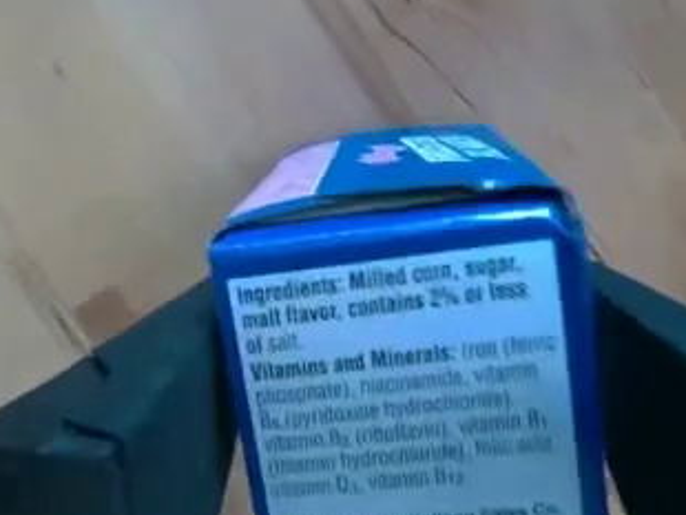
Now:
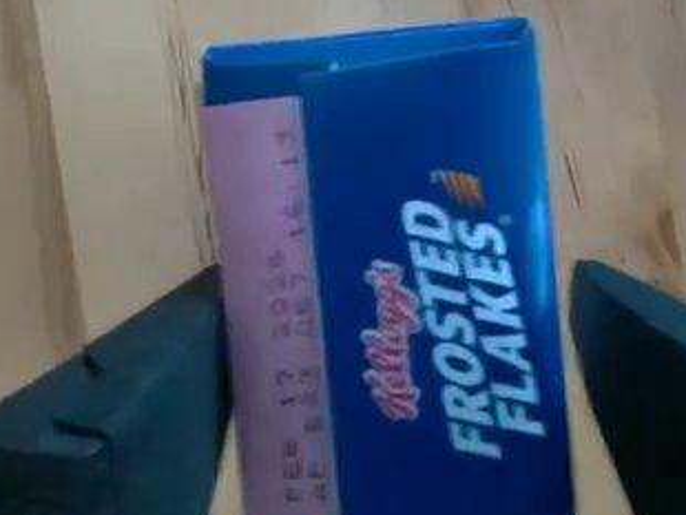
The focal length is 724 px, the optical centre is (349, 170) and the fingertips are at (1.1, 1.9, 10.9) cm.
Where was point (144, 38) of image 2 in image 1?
out of view
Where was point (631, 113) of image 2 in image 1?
[638, 130]
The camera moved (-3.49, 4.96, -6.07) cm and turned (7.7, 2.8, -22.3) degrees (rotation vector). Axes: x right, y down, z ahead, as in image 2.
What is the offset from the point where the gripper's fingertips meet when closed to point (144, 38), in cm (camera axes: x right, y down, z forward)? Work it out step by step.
Same point in image 1: out of view, so can't triangulate
Depth by eye ~ 21.4 cm
Right of the camera = (x - centre x) * depth / focal length = (144 - 349) * 21.4 / 724 = -6.1 cm
Down from the camera = (y - centre y) * depth / focal length = (38 - 170) * 21.4 / 724 = -3.9 cm
Offset = (right, down, depth) - fingertips = (-6.1, -3.9, 21.4) - (1.1, 1.9, 10.9) = (-7.2, -5.8, 10.5) cm
Would the fingertips close on that exact spot? no
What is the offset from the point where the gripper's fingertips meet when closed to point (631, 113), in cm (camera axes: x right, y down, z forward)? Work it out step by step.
Same point in image 1: (638, 130)
Lens distortion: small
Without the rotation = (638, 130) rotated by (-7.7, -2.8, 22.3) degrees = (577, 330)
Parallax in y = 330 - 113 = 217 px
Pixels from centre = 330 - 170 = 160 px
Depth = (focal length * move down - pixels from centre * move ahead) / parallax = (724 * 4.96 - 160 * (-6.07)) / 217 = (3591.04 - (-971.2)) / 217 = 4562.24 / 217 = 21.0 cm
Right of the camera = (x - centre x) * depth / focal length = (631 - 349) * 21.0 / 724 = 8.2 cm
Down from the camera = (y - centre y) * depth / focal length = (113 - 170) * 21.0 / 724 = -1.7 cm
Offset = (right, down, depth) - fingertips = (8.2, -1.7, 21.0) - (1.1, 1.9, 10.9) = (7.1, -3.6, 10.1) cm
Would the fingertips close on that exact spot? no
